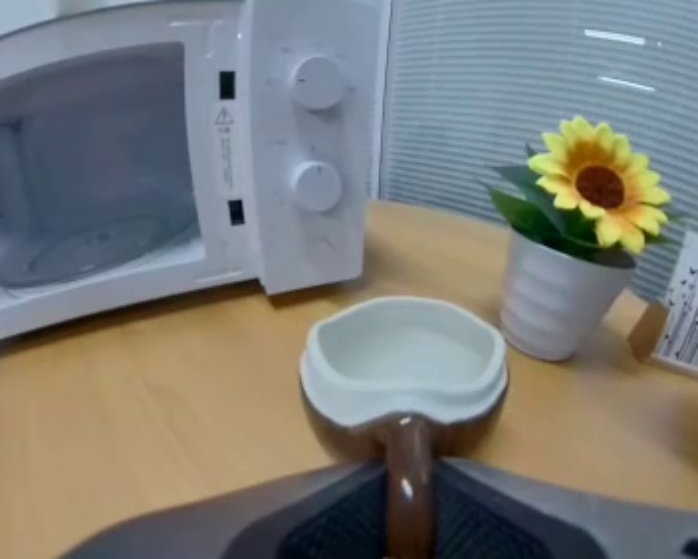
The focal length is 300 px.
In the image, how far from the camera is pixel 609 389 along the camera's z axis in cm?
17.3

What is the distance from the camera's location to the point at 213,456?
15.0 centimetres

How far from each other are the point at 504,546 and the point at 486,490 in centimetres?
1.7

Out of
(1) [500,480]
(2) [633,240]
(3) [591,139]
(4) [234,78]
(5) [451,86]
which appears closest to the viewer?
(1) [500,480]

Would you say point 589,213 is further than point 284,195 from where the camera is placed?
No

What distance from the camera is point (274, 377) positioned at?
0.676ft

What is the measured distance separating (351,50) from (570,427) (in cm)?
31.6

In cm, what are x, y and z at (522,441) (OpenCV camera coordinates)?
(10.4, 9.9, 14.7)

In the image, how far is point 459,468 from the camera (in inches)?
3.28

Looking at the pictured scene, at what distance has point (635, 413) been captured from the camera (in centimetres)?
14.9

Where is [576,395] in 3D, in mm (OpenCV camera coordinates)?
(168, 86, 173)

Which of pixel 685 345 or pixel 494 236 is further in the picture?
pixel 494 236

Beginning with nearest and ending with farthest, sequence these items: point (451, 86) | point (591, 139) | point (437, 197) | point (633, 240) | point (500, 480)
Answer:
point (500, 480) → point (633, 240) → point (591, 139) → point (451, 86) → point (437, 197)

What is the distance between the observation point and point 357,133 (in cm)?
23.7

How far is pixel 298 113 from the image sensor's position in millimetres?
214

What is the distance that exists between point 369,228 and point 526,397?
0.374 m

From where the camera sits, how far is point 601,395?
0.555ft

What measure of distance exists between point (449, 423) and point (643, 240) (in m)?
0.159

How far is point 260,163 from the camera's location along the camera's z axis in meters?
0.221

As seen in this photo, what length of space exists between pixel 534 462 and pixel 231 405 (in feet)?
0.631

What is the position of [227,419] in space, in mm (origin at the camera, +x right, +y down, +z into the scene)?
(-79, 85, 174)

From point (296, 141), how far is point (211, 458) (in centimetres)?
21.9

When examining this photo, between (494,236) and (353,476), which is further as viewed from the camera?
(494,236)
